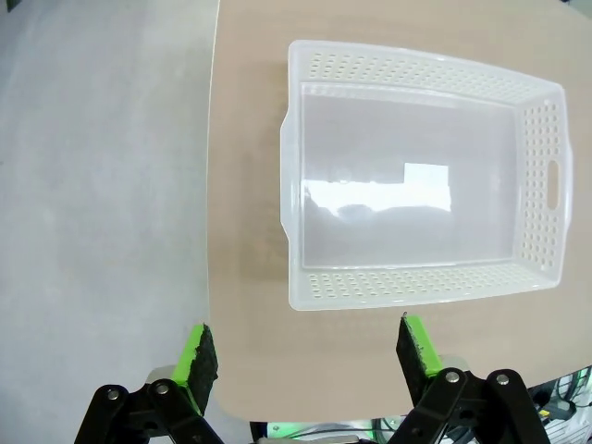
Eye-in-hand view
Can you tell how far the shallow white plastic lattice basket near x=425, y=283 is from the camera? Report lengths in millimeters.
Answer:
294 mm.
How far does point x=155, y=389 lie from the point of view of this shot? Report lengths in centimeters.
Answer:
9.2 cm.
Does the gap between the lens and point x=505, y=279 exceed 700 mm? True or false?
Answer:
False.
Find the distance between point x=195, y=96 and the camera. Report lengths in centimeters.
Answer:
109.1 cm.
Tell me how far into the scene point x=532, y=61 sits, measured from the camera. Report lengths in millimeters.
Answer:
307 mm.
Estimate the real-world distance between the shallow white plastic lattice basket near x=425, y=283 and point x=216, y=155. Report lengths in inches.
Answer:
9.2 in.
